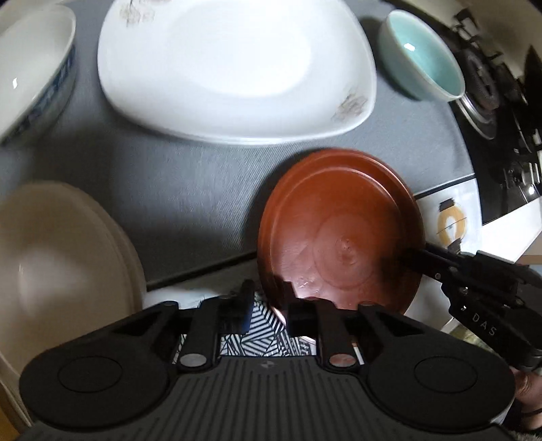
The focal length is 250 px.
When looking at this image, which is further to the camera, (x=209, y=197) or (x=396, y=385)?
(x=209, y=197)

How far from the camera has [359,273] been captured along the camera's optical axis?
0.618 feet

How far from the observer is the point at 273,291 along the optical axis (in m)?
0.162

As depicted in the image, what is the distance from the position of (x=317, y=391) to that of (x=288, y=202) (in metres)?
0.135

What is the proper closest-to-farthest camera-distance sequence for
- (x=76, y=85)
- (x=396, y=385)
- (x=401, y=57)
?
(x=396, y=385), (x=76, y=85), (x=401, y=57)

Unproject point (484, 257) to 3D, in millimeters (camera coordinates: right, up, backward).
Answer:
(179, -23, -155)

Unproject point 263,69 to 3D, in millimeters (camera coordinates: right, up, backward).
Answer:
(-3, 129, -179)

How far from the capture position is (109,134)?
0.149 m

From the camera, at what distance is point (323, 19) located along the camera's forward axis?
0.595 feet

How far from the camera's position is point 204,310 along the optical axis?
0.091 m

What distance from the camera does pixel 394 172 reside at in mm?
184

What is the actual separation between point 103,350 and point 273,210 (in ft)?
0.433

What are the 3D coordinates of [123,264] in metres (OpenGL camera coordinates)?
(-0.092, -0.022, -0.144)

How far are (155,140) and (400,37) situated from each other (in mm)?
308

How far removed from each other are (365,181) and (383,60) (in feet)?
0.492

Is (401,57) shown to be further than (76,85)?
Yes

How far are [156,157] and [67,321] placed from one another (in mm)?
134

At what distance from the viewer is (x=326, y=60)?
186 millimetres

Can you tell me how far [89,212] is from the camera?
14.0cm

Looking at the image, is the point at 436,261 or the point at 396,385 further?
the point at 436,261

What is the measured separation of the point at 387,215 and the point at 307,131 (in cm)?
9.5

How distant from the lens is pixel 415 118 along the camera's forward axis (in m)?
0.241

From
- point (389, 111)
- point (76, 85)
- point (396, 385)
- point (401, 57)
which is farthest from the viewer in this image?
point (389, 111)
